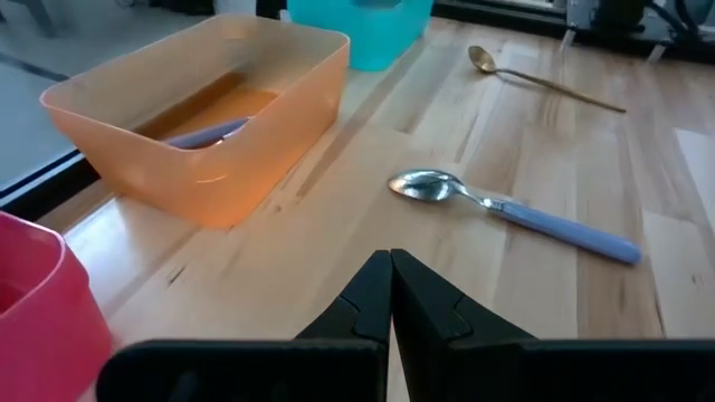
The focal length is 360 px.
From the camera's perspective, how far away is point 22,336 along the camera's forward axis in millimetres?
121

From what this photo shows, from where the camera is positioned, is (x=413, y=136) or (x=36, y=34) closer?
(x=413, y=136)

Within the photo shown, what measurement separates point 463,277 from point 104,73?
266 millimetres

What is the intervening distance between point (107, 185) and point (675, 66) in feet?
2.059

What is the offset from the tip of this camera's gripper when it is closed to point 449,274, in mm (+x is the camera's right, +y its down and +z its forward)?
(42, 22, 102)

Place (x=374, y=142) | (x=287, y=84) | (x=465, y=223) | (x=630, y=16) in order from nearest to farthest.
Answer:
(x=465, y=223) → (x=374, y=142) → (x=287, y=84) → (x=630, y=16)

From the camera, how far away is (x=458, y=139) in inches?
12.36

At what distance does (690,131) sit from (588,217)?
0.197 metres

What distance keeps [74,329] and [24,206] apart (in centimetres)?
13.1

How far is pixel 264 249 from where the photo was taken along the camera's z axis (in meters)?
0.218

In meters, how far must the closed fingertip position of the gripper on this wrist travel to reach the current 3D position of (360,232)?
0.122

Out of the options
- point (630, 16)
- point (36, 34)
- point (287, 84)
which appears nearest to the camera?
point (287, 84)

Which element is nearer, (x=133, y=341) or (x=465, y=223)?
(x=133, y=341)

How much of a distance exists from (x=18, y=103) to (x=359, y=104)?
96.74 inches

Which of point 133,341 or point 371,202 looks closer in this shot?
point 133,341

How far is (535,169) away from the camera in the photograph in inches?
11.35

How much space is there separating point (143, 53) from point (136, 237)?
137 millimetres

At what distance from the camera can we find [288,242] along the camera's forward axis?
222mm

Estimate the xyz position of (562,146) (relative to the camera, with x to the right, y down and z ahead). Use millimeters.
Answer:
(176, -50, 312)

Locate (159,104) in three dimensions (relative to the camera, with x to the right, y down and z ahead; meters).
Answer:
(-0.160, -0.080, 0.286)

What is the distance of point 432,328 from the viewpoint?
0.065 meters

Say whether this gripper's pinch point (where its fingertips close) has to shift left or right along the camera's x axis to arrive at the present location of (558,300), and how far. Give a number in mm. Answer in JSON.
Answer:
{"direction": "right", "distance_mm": 101}

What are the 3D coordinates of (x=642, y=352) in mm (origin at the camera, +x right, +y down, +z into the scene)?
(28, 15, 35)

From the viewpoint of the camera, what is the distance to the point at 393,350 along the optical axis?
0.176 m

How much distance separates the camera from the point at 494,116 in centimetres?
34.4

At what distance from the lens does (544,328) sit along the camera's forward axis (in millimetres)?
189

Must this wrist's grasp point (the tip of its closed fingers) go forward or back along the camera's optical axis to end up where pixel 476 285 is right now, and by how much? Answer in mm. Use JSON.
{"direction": "forward", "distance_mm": 97}
